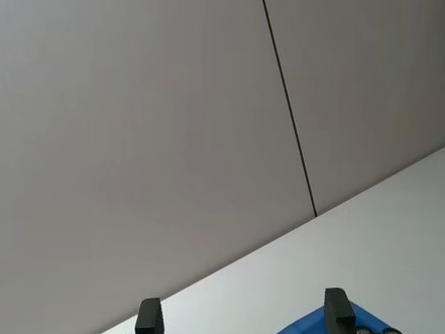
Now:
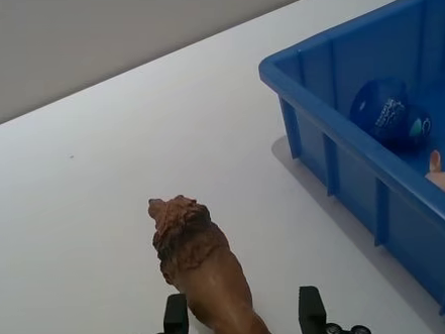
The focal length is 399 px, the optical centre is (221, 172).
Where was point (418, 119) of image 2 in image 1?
out of view
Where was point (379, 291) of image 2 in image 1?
out of view
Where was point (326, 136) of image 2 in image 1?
out of view
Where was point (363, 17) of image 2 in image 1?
out of view
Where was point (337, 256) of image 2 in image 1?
out of view
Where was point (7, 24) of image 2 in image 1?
out of view
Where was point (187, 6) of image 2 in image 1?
[127, 287]
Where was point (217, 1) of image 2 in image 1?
[155, 278]
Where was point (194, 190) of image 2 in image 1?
out of view
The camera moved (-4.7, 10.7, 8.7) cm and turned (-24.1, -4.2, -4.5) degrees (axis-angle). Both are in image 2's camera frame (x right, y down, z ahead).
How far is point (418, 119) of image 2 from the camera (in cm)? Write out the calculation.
In image 1: out of view, so can't triangulate
Depth ≈ 23.3 cm
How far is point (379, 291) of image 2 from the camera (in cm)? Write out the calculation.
In image 1: out of view, so can't triangulate
Depth ≈ 19.2 cm
